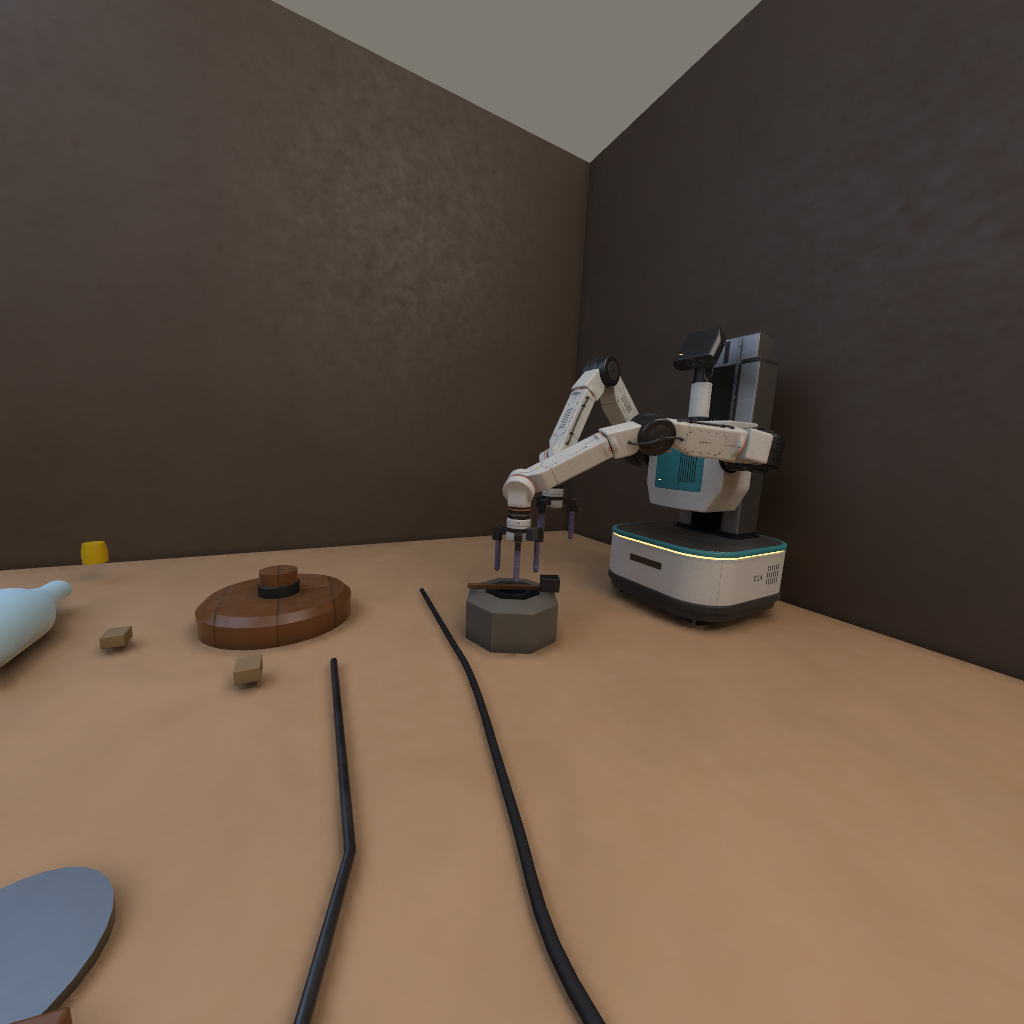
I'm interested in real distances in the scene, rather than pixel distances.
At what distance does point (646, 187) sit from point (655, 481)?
168.2 centimetres

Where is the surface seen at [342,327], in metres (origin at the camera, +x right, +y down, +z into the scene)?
(-0.822, -0.895, 1.887)

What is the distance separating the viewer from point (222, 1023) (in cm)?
35.8

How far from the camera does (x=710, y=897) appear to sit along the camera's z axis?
1.572ft

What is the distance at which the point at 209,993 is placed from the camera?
0.377m

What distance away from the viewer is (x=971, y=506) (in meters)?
1.084

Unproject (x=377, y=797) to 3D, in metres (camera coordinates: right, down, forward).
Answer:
(-0.205, 0.436, 0.594)

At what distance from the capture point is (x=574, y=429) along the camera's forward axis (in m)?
1.236

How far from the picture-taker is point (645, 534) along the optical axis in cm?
139.7

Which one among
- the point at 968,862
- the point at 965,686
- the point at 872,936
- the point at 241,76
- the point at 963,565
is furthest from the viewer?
the point at 241,76

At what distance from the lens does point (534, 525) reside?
2609mm

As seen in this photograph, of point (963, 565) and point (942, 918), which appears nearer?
point (942, 918)

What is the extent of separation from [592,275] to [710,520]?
1.781 m

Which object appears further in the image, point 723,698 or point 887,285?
point 887,285

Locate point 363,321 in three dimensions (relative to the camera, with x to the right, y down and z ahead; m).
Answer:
(-0.735, -0.943, 1.927)

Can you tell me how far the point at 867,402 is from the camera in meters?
1.272

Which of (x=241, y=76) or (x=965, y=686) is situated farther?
(x=241, y=76)

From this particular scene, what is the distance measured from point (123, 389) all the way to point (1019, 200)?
292.0cm

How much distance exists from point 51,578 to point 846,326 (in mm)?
2936

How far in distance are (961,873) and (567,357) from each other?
2.510 metres

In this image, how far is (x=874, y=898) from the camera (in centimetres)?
48.6

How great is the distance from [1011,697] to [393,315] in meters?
2.546

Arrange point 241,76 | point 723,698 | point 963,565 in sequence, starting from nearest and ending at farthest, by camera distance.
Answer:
point 723,698
point 963,565
point 241,76
